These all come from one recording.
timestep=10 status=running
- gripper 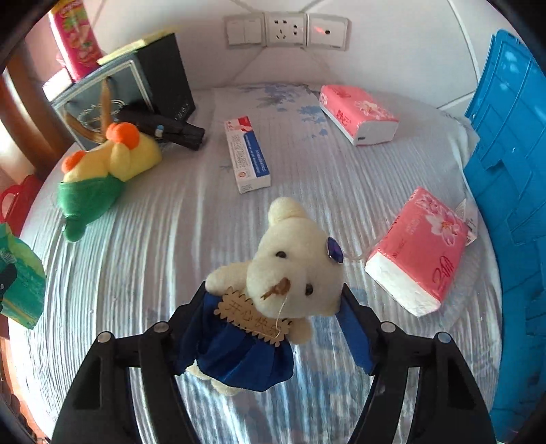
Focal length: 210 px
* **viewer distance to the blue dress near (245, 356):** 81 millimeters
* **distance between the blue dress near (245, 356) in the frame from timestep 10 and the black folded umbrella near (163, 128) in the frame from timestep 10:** 292 millimeters
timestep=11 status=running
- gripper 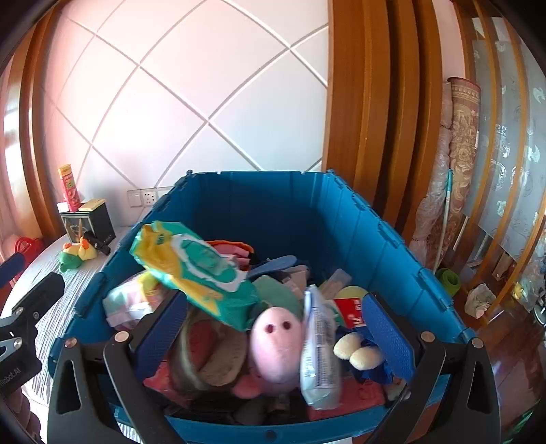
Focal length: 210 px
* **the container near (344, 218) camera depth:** 414 millimeters
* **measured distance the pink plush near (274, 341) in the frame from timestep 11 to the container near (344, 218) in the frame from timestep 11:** 326 millimeters
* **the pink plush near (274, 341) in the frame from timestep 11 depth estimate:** 145 millimeters
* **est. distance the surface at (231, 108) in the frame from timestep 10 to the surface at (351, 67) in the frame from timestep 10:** 279 millimeters
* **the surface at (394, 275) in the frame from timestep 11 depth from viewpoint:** 241 millimeters
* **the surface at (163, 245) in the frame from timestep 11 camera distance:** 176 millimeters
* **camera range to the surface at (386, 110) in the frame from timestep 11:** 527 millimeters
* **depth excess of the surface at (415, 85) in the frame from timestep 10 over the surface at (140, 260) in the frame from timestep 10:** 116 millimeters
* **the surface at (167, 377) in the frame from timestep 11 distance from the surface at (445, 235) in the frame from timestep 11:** 1142 millimeters
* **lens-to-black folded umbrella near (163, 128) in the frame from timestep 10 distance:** 241 millimeters
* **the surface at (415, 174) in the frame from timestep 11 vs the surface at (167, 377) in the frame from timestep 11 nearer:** The surface at (167, 377) in the frame from timestep 11
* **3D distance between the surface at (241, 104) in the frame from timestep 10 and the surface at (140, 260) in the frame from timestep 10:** 310 millimeters
